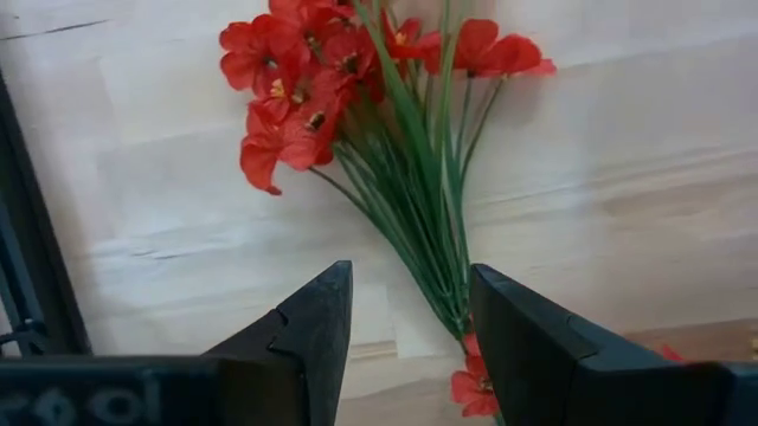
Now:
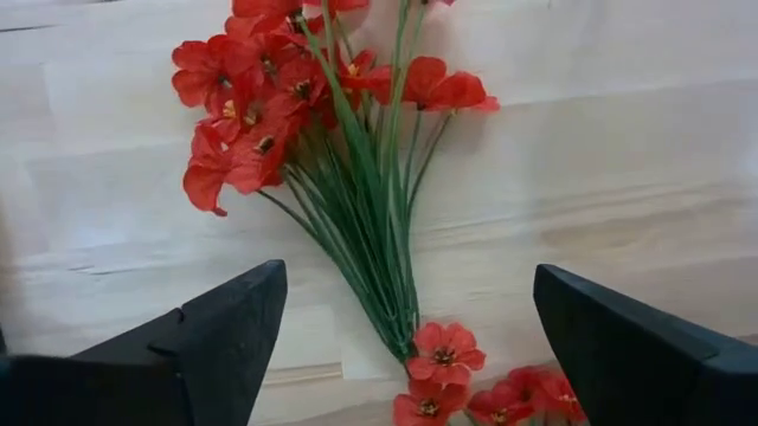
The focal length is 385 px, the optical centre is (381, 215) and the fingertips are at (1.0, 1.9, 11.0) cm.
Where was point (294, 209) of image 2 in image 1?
[346, 187]
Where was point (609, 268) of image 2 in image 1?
[674, 238]
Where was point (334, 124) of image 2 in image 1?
[382, 98]
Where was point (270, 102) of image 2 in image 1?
[317, 78]
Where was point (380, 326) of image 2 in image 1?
[436, 303]
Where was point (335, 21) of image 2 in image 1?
out of view
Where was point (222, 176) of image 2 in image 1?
[275, 155]
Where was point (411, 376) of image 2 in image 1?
[468, 353]
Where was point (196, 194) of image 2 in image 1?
[252, 173]
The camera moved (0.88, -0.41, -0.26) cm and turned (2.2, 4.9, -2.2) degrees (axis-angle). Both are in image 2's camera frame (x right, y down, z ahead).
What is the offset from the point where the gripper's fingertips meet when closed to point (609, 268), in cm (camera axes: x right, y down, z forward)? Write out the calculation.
In image 1: (674, 238)
Lens distortion: small, but there's too little parallax to triangulate reliably
Depth ≈ 19.5 cm
Right of the camera ≈ 11.7 cm
Down from the camera ≈ 2.7 cm
From the fingertips = (right, down, depth) - fingertips = (11.7, 2.7, 19.5) - (1.0, 1.9, 11.0) = (10.7, 0.8, 8.5) cm
Would the fingertips close on that exact spot? no
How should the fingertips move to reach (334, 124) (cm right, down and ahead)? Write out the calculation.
In image 1: (382, 98)
Lens distortion: small
With the camera's turn undone = (382, 98) rotated by (-2.2, -4.9, 2.2) degrees = (353, 113)
Parallax in x = 353 - 334 = 19 px
Pixels from centre = 353 - 381 = -28 px
Depth = (focal length · move right - pixels from centre · move ahead) / parallax = (385 · 0.88 - (-28) · (-0.26)) / 19 = (338.8 - 7.28) / 19 = 331.52 / 19 = 17.4 cm
Right of the camera = (x - centre x) · depth / focal length = (334 - 381) · 17.4 / 385 = -2.1 cm
Down from the camera = (y - centre y) · depth / focal length = (124 - 215) · 17.4 / 385 = -4.1 cm
From the fingertips = (right, down, depth) - fingertips = (-2.1, -4.1, 17.4) - (1.0, 1.9, 11.0) = (-3.1, -6.0, 6.4) cm
Would the fingertips close on that exact spot? no
